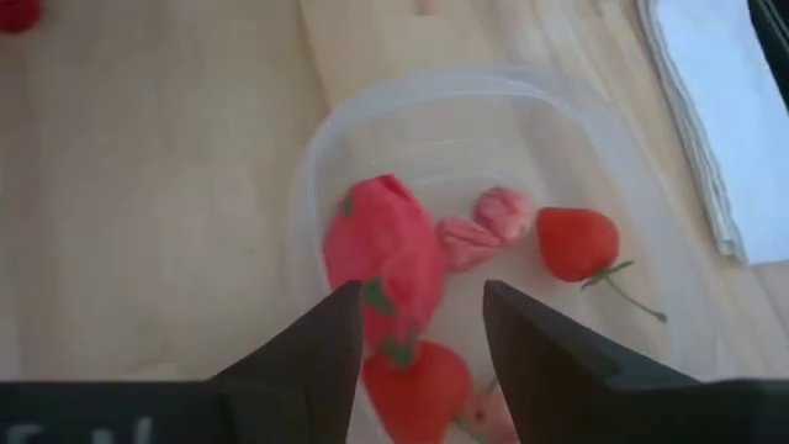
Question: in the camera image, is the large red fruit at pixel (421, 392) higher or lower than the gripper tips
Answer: lower

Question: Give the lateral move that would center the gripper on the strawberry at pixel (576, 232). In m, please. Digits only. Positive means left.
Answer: -0.078

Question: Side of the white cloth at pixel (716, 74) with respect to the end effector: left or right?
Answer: right

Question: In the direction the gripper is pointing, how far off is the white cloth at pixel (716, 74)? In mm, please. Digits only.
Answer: 229

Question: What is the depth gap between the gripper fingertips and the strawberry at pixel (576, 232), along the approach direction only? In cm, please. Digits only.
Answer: 8.0

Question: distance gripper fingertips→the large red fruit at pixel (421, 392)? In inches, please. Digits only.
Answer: 2.1

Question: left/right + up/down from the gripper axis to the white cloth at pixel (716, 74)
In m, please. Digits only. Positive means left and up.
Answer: -0.240, 0.057

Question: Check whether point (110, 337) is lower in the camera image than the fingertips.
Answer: yes

